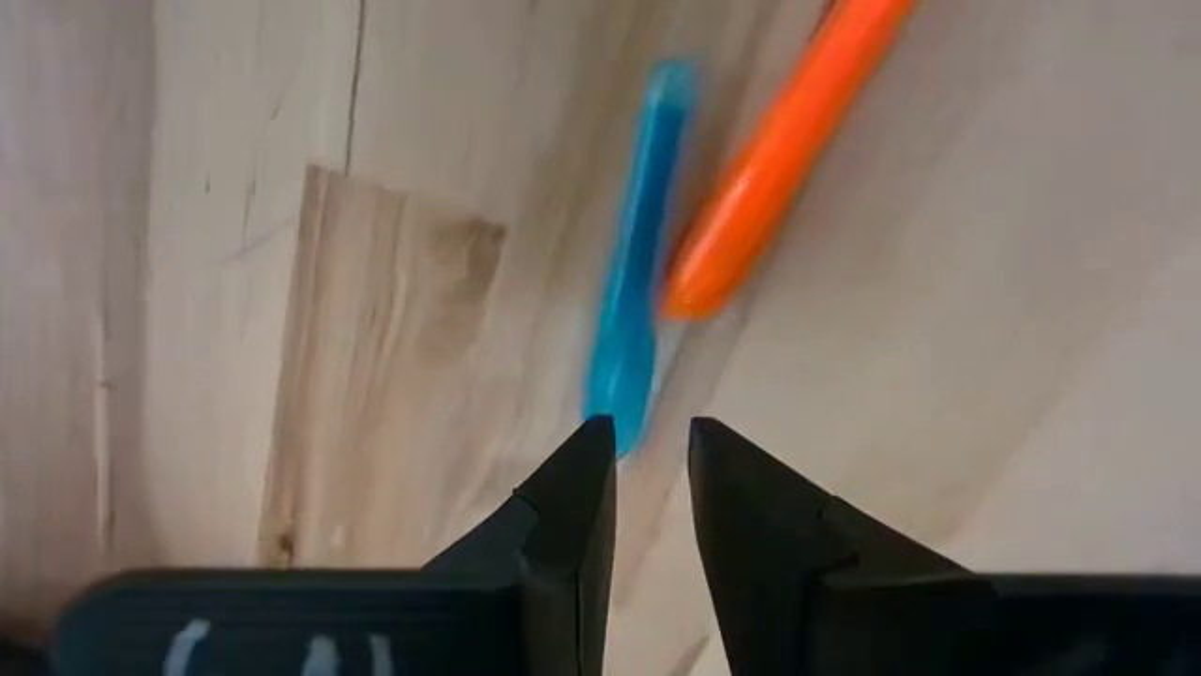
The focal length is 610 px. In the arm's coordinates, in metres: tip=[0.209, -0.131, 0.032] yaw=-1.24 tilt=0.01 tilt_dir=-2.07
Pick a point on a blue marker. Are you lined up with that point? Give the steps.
Blue marker: at (635, 282)
Spot straight below the gripper: (649, 378)
Offset right in the picture ≈ -0.004 m
Offset up in the picture ≈ 0.023 m
Picture right, in the arm's axes = (cos(yaw), sin(yaw)) = (cos(-1.24), sin(-1.24)) = (0.325, -0.946)
Picture up, in the arm's axes = (-sin(yaw), cos(yaw)) = (0.946, 0.325)
Move = offset right · picture right + offset up · picture up = -0.004 · (0.325, -0.946) + 0.023 · (0.946, 0.325) = (0.020, 0.011) m
New position = tip + move = (0.209, -0.131) + (0.020, 0.011) = (0.229, -0.120) m
Length of the move = √(0.020² + 0.011²) = 0.023 m
Lined up (within 0.02 m)? 0.023 ≥ 0.02, so no
